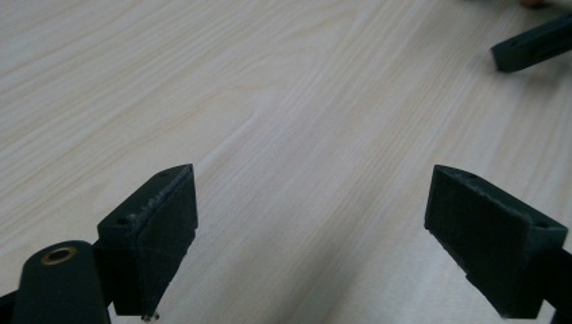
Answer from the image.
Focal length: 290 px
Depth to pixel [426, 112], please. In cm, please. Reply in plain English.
From where the picture was taken, pixel [426, 112] is about 17.8 cm away.
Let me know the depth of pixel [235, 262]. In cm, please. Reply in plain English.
In this image, the depth of pixel [235, 262] is roughly 13.0 cm.
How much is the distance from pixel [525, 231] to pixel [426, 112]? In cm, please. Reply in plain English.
The real-world distance between pixel [525, 231] and pixel [426, 112] is approximately 12.8 cm.
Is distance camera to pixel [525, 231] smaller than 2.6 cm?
no
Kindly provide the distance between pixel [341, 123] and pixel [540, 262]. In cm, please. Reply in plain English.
The Euclidean distance from pixel [341, 123] to pixel [540, 262] measures 11.8 cm.
